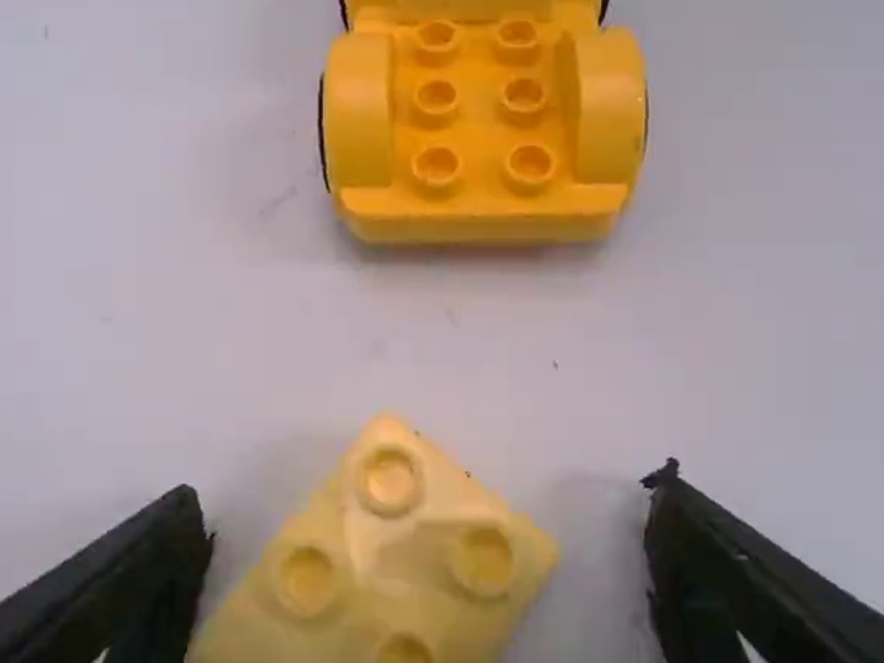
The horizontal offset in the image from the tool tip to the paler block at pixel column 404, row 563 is 0.3 centimetres left.
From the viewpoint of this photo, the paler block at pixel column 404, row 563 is 8.1 centimetres away.
